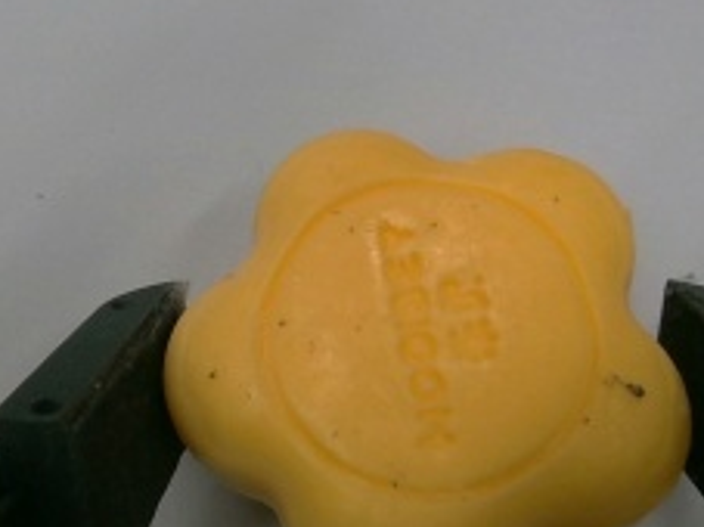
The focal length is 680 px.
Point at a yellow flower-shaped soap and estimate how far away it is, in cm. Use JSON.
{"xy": [426, 389], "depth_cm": 6.9}
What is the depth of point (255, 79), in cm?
13.5
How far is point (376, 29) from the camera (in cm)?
13.8
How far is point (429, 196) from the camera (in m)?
0.077
